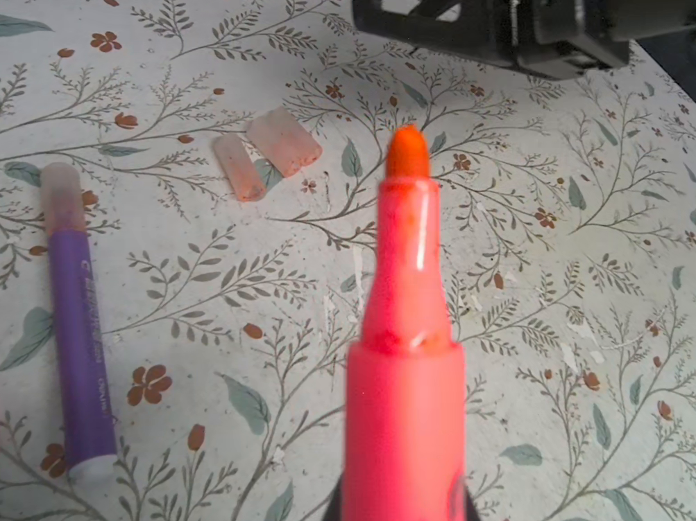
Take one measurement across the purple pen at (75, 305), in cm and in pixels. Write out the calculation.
Real size ≈ 13.5 cm
Edge pixels: (62, 163), (93, 479)
Size in the image = √((93 - 62)² + (479 - 163)²) = 318 px
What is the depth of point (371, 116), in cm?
34.1
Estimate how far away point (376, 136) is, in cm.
33.1
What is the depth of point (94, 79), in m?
0.266
